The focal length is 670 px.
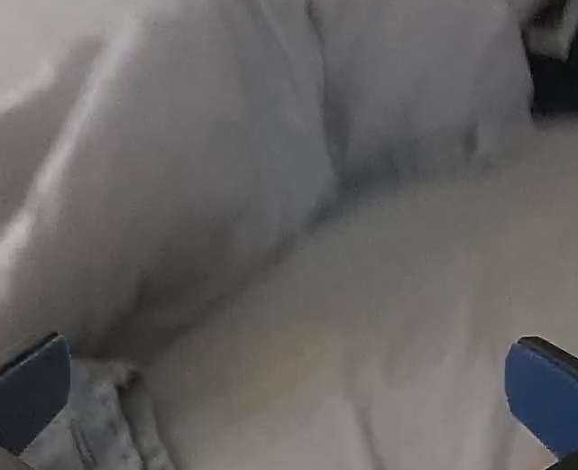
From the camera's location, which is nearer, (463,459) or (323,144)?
(463,459)

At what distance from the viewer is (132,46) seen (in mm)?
656

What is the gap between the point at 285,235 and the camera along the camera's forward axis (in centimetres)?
72.2

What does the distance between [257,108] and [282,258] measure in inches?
6.37

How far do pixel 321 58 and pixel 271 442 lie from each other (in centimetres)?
44.0

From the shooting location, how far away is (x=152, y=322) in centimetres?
63.0

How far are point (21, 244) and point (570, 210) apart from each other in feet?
1.593

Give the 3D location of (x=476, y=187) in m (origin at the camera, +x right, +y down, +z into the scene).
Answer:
(0.196, -0.048, 0.689)

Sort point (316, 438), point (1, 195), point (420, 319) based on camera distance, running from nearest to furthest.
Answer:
point (316, 438), point (420, 319), point (1, 195)

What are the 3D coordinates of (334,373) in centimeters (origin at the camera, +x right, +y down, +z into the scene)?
(3.4, 10.4, 50.2)

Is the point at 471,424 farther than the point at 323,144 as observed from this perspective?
No

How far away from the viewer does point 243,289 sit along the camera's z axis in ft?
2.289

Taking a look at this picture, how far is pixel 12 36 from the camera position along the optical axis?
1.104m

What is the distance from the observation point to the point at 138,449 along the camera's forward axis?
0.468 metres

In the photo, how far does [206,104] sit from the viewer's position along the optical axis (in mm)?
656

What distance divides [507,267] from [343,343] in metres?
0.146

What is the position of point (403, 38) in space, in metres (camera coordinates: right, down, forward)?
(0.125, -0.213, 0.712)

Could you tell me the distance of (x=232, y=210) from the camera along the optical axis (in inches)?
26.49

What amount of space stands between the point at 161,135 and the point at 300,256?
19.9cm

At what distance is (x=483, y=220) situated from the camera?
24.30 inches

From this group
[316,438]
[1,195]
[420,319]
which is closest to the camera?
[316,438]

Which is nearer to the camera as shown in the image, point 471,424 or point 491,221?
point 471,424

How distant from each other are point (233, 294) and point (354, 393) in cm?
24.6
